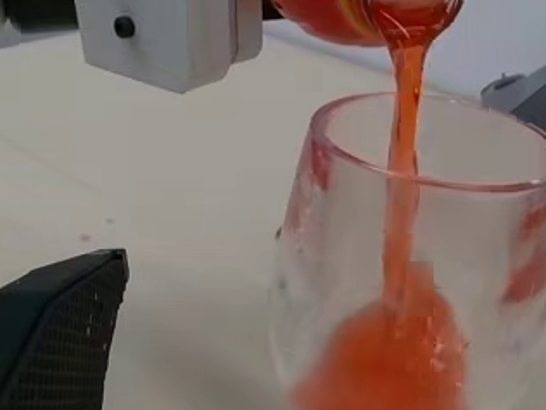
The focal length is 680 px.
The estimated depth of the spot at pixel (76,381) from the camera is 3in.
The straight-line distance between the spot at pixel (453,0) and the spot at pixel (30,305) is 5in.
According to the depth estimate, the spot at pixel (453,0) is 6in from the camera.
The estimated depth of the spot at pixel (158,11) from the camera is 6in.
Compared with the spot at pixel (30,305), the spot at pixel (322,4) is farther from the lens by 3in.
